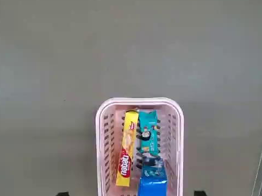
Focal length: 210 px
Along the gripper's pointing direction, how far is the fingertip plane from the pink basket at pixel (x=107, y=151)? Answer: 367 mm
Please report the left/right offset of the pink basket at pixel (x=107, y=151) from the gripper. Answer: left 90 mm
